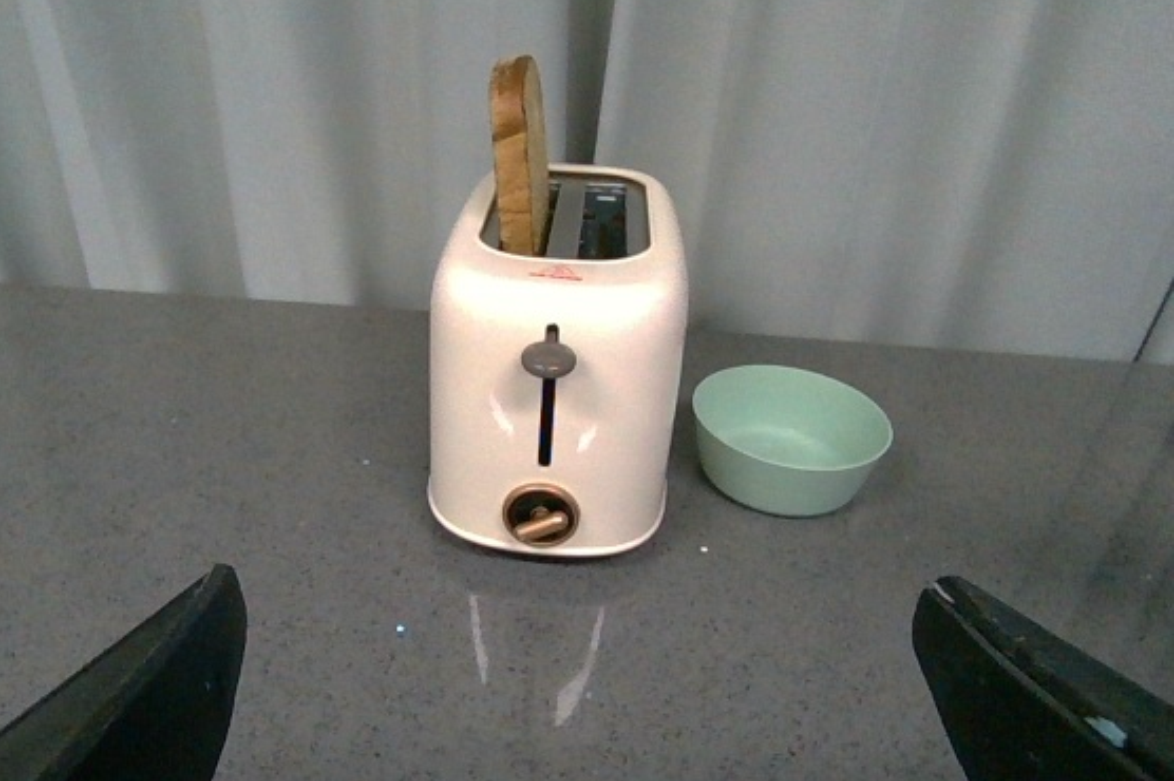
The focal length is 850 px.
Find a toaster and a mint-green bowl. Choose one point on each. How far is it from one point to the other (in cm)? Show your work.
Toaster: at (558, 378), depth: about 38.6 cm
Mint-green bowl: at (790, 440), depth: about 57.3 cm
Gap in the image plane: about 17.5 cm
Depth gap = 57.3 - 38.6 = 18.7 cm
Straight-line distance = sqrt(gap in the image plane^2 + depth gap^2) = sqrt(17.5^2 + 18.7^2) = 25.6 cm
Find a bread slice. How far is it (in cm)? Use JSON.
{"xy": [520, 155], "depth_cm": 41.5}
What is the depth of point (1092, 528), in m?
0.499
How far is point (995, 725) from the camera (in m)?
0.086
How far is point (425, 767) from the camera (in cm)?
35.1
